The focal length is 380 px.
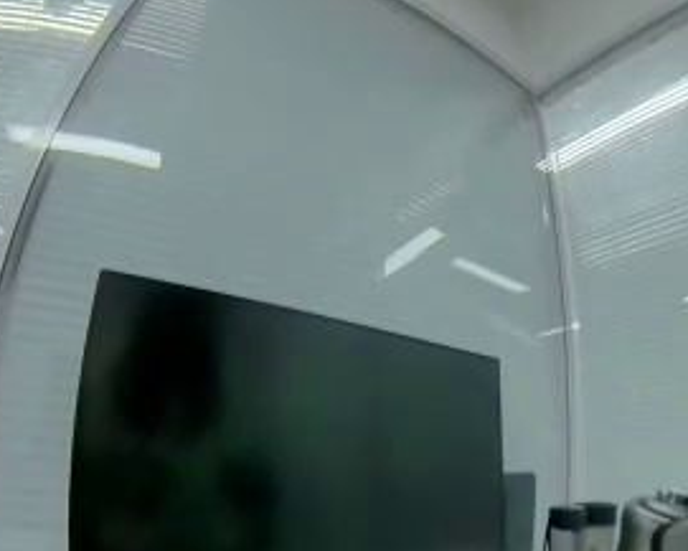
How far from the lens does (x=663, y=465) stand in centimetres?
64.1

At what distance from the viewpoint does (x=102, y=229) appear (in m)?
0.534

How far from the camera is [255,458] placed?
1.199 feet

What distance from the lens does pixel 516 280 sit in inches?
38.00

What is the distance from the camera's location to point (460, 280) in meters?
0.852

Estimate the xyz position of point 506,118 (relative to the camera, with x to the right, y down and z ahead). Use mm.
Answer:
(522, -546, 1235)

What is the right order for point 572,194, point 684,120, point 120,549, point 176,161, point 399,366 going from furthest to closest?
point 572,194
point 684,120
point 176,161
point 399,366
point 120,549

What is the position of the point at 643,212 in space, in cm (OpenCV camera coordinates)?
(80.1, -22.1, 90.4)

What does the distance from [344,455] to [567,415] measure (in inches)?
31.84

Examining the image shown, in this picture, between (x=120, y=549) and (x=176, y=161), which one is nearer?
(x=120, y=549)

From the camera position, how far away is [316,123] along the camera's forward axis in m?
0.804

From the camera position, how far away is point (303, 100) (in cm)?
81.0

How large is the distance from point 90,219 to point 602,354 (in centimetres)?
116.0

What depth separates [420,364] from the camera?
1.744 ft

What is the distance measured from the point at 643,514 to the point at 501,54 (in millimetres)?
1578

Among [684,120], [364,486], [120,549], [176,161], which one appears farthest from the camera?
[684,120]

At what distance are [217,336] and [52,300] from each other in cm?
27.3

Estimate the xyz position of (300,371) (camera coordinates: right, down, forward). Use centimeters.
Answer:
(-5.1, 11.0, 43.3)

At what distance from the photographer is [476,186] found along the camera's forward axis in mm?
1006

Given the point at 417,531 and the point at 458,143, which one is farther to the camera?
the point at 458,143

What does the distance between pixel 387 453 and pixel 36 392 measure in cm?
47.0

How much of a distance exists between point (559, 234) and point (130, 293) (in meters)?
1.188

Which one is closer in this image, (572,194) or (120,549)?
(120,549)
